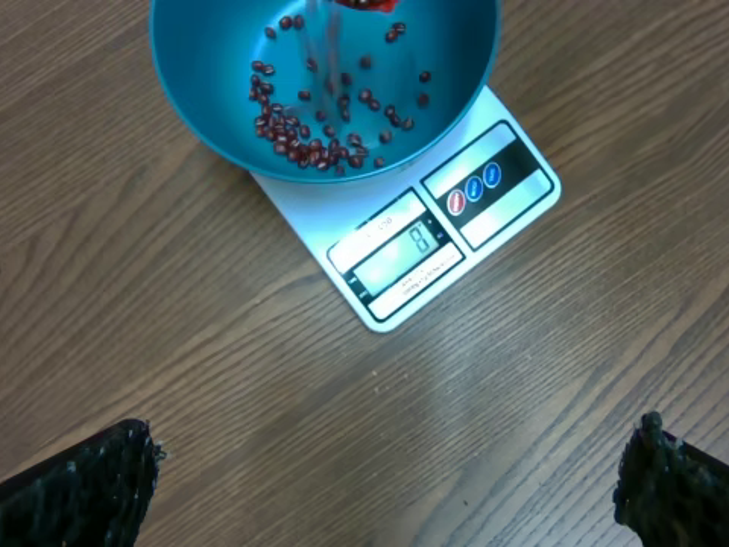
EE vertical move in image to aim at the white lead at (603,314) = can't see any white lead
gripper tip distance to the blue bowl at (211,61) = 0.258 meters
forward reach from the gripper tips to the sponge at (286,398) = no sponge in this image
beans position in the image = (307,129)
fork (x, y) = not in view
